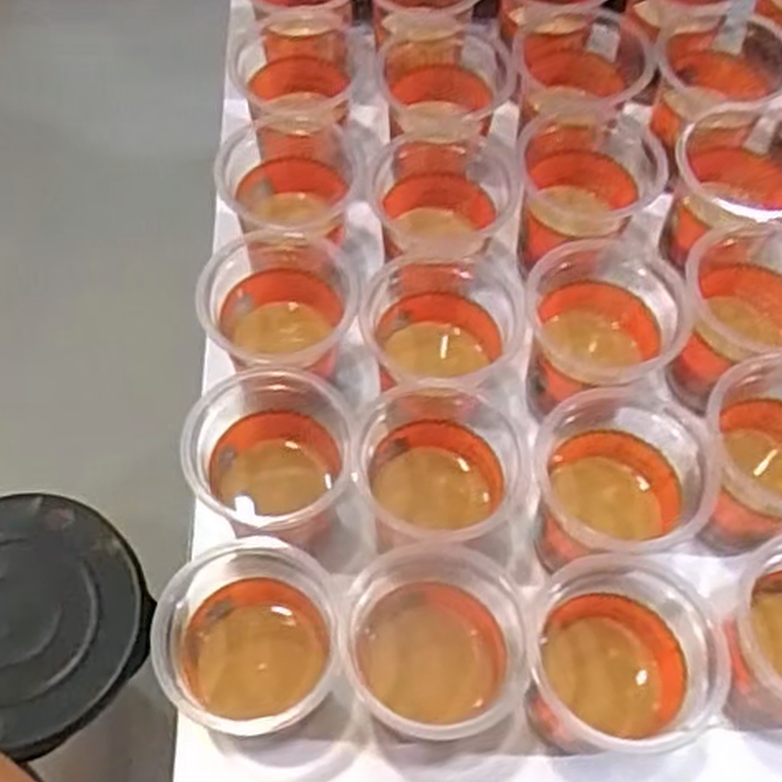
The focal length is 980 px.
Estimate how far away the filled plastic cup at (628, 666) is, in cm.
49.4
